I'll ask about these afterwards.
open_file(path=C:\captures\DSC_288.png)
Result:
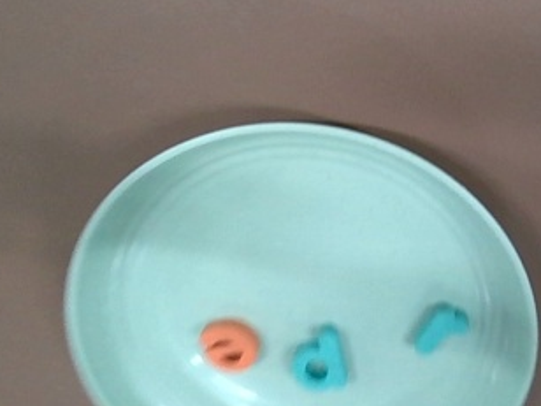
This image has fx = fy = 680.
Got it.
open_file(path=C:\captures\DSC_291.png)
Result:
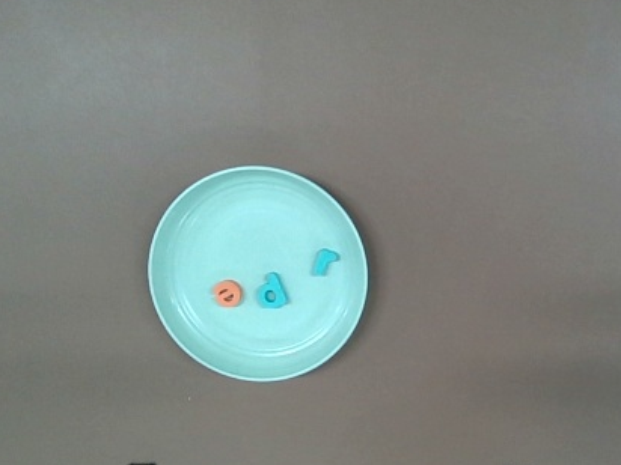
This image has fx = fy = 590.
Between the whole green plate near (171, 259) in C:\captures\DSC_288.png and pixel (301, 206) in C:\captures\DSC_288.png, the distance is 6 centimetres.
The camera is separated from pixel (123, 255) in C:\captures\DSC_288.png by 30 centimetres.
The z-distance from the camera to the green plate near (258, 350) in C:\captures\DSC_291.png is 56 centimetres.
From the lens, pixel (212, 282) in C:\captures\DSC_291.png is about 56 centimetres away.
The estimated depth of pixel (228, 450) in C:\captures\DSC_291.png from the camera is 59 centimetres.
